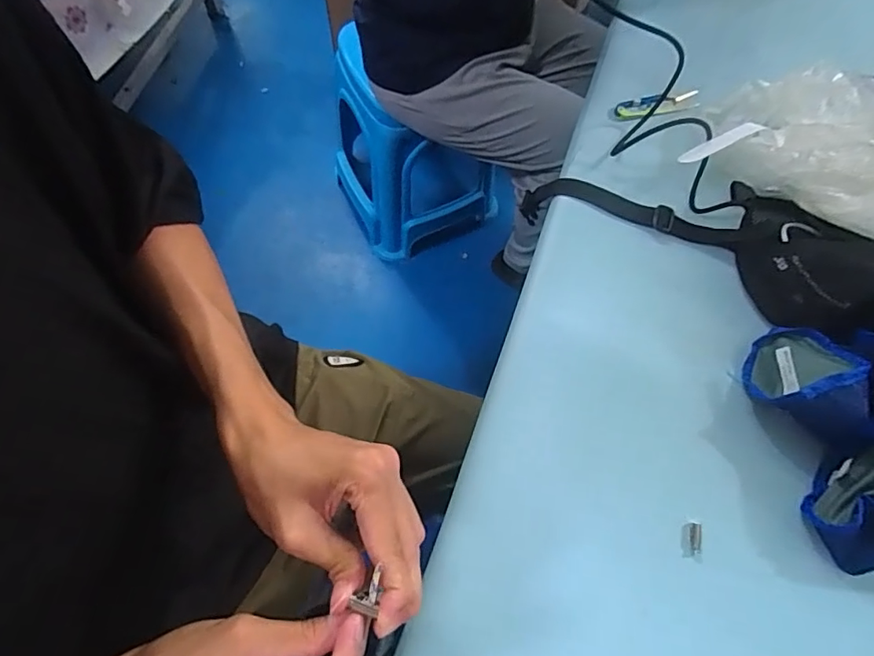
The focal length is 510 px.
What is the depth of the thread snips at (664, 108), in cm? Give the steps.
Edge pixels: (611, 111), (696, 96)
Real size ≈ 10.5 cm
Size in pixels = sqrt((696 - 611)^2 + (111 - 96)^2) = 86 px
Distance from the camera = focal length * real size / size in pixels = 510 * 10.5 / 86 = 62.3 cm
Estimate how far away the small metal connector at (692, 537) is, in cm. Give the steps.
Edge pixels: (693, 521), (691, 557)
Real size ≈ 3.2 cm
Size in pixels = sqrt((693 - 691)^2 + (557 - 521)^2) = 36 px
Distance from the camera = focal length * real size / size in pixels = 510 * 3.2 / 36 = 45.3 cm
